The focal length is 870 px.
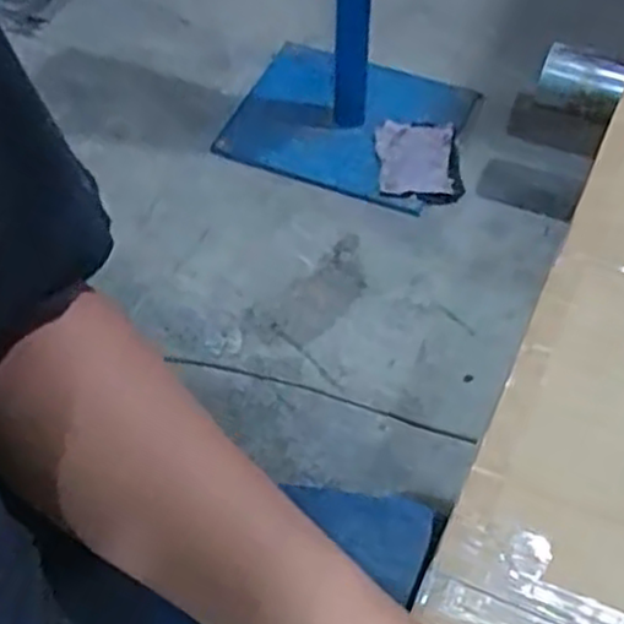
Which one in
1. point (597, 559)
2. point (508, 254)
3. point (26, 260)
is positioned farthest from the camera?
point (508, 254)

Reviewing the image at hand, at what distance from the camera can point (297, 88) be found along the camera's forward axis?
6.030 ft

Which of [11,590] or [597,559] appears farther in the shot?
[597,559]

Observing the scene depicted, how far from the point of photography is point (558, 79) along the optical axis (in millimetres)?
1504

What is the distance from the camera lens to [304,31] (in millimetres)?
1965

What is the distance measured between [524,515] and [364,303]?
1012 millimetres

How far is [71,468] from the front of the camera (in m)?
0.375

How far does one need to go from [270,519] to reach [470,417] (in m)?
1.043

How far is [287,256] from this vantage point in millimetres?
1610

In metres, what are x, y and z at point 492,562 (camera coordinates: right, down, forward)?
(0.106, 0.147, 0.504)

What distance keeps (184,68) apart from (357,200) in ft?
1.973

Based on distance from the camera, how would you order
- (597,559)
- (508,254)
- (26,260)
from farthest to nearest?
(508,254) > (597,559) > (26,260)

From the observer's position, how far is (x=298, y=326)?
151.1 centimetres

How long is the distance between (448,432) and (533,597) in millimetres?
867

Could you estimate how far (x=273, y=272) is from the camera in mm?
1589

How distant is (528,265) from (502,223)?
0.123 meters

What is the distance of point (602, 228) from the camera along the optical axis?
655 millimetres

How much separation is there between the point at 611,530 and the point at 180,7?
192.6cm

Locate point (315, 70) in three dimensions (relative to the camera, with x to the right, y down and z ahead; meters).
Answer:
(0.008, -0.506, 1.849)

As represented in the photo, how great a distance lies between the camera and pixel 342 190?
1.712m

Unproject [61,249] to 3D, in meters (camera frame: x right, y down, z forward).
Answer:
(-0.108, -0.027, 0.378)
